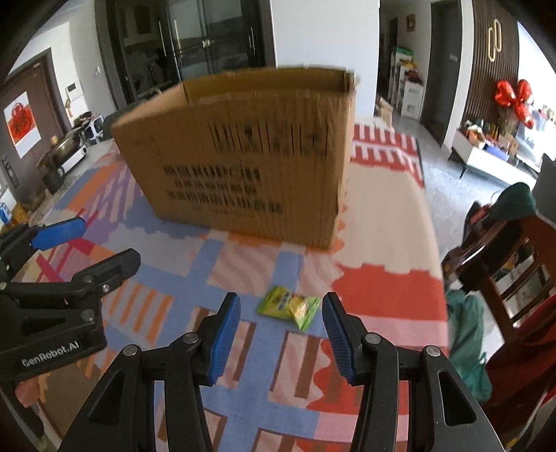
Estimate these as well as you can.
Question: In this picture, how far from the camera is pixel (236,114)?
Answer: 0.116 metres

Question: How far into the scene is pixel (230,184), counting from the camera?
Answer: 0.171 metres

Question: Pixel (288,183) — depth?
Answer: 0.154 metres

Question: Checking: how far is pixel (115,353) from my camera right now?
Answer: 0.147 metres

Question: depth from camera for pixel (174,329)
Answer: 0.167 metres

